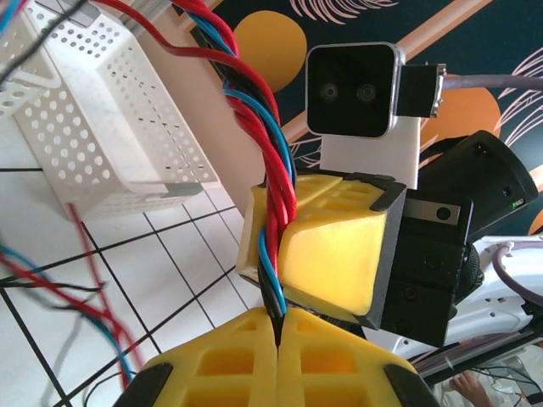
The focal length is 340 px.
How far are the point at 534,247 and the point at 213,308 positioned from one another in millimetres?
380

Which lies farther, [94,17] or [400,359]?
[94,17]

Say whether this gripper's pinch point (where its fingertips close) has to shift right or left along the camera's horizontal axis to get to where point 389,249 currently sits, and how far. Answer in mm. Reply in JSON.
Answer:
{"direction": "right", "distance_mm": 41}

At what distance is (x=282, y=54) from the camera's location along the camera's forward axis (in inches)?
28.40

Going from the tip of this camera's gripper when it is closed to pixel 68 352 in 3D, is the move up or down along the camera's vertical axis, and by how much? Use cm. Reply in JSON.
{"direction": "down", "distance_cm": 8.2}

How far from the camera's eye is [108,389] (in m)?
0.272

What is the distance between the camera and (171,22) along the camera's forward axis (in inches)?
30.43

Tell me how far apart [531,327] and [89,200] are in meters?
0.508

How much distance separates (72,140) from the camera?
317 millimetres

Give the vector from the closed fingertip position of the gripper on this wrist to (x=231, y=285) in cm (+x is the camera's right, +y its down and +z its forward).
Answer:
(-6.2, 9.0, 42.9)

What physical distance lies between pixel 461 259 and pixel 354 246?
7.4cm

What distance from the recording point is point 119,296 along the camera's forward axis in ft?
1.093

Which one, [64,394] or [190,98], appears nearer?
[64,394]

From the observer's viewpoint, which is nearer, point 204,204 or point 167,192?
point 167,192

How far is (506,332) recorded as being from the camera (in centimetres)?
40.1

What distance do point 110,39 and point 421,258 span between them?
546 mm

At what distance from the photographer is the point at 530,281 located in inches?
12.46

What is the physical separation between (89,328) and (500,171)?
33.3 cm

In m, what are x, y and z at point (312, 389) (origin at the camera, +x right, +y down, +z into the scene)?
(0.007, 0.032, 0.058)

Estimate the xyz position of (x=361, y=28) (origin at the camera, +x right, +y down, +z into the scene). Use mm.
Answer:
(185, -359, 675)

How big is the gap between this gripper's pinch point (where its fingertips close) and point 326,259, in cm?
2.4

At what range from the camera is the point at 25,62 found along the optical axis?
0.312 metres

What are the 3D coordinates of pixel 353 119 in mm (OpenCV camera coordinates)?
(40, -42, 162)

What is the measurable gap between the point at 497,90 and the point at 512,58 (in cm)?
6.1

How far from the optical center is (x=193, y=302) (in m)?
0.424

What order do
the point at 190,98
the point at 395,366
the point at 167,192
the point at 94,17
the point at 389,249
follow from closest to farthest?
the point at 395,366 → the point at 389,249 → the point at 167,192 → the point at 94,17 → the point at 190,98

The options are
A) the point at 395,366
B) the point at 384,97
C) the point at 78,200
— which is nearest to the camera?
the point at 395,366
